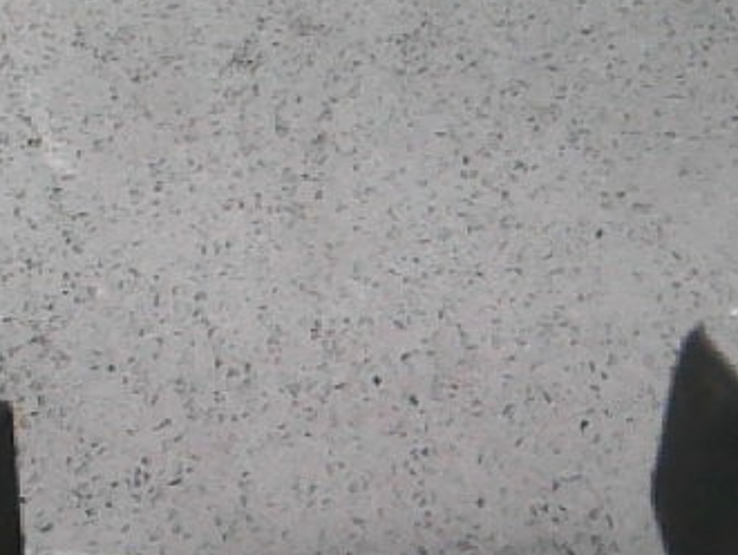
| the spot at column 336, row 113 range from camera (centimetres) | 31.4 |
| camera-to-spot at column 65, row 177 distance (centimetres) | 29.9 |
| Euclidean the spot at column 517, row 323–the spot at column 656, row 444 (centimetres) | 4.3 |
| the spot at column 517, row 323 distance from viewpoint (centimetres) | 29.0 |
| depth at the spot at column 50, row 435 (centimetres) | 26.9 |
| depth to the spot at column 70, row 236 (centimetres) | 29.2 |
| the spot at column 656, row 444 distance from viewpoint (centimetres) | 27.8 |
